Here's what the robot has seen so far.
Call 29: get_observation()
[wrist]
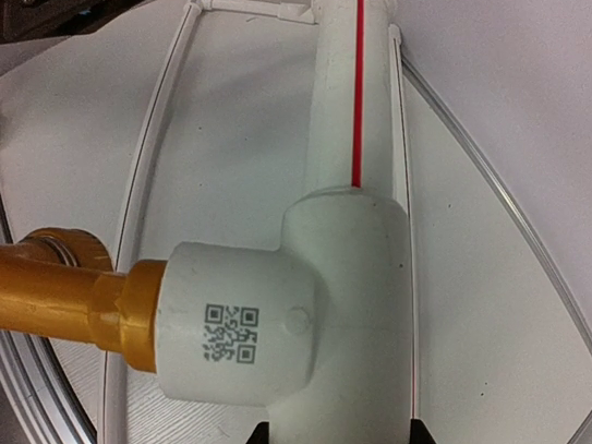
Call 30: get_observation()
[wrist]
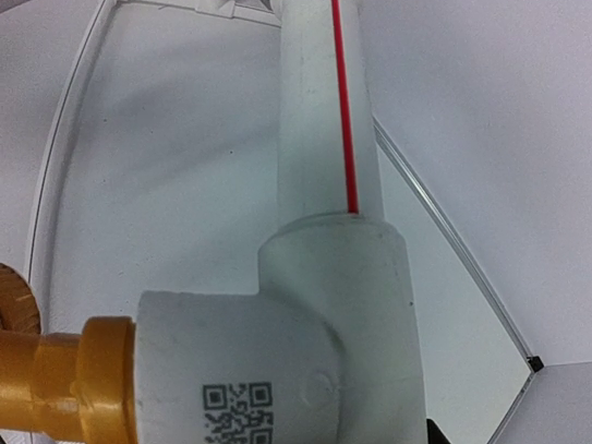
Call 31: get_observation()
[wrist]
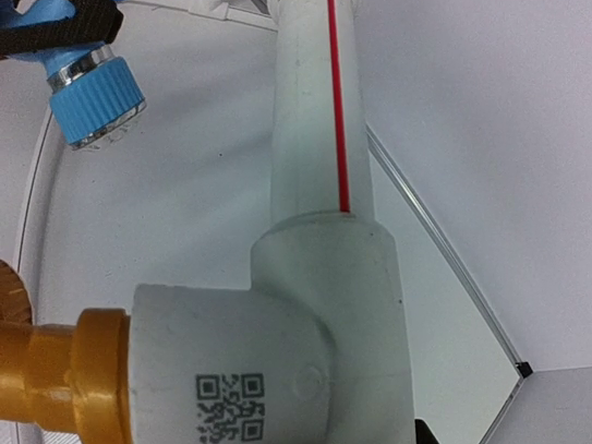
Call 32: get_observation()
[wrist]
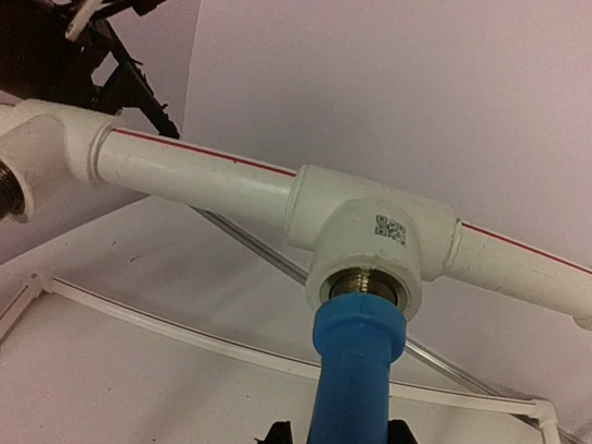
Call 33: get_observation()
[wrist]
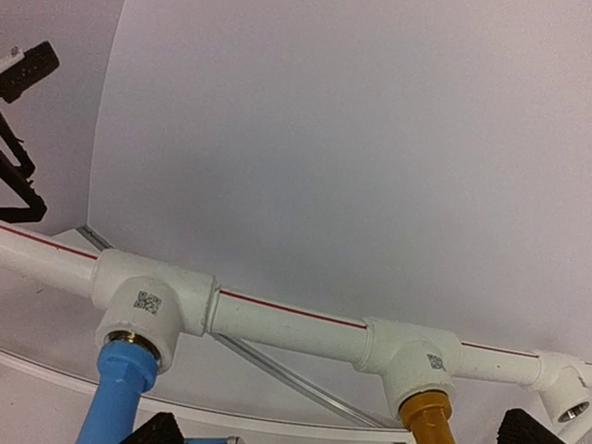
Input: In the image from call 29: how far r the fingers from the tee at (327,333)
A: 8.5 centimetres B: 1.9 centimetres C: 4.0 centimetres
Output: C: 4.0 centimetres
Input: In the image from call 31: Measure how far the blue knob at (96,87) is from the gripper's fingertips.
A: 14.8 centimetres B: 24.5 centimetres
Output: A: 14.8 centimetres
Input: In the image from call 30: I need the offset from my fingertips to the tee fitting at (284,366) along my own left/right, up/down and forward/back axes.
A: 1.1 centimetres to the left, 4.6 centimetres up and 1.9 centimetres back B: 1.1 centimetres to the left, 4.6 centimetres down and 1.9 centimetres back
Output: A: 1.1 centimetres to the left, 4.6 centimetres up and 1.9 centimetres back
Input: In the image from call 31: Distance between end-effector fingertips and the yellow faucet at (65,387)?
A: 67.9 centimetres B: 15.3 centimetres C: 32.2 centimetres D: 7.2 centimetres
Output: D: 7.2 centimetres
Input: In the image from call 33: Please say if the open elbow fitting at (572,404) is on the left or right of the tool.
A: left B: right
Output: B: right
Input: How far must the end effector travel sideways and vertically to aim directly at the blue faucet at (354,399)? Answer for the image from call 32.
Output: 0.1 centimetres to the right and 1.9 centimetres up
